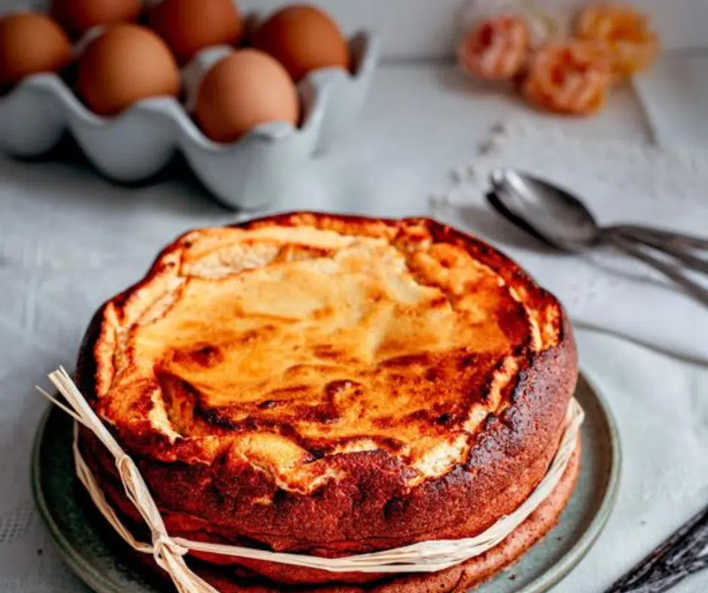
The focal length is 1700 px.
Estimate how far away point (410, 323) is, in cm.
58.0
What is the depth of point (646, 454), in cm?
63.5
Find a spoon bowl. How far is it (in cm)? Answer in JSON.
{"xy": [544, 211], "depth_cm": 78.1}
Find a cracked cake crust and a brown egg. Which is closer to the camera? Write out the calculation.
Cracked cake crust: pixel (329, 409), depth ≈ 53.7 cm
Brown egg: pixel (126, 69), depth ≈ 77.0 cm
Compare the depths: 53.7 < 77.0
Closer: cracked cake crust
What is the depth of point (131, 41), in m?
0.775
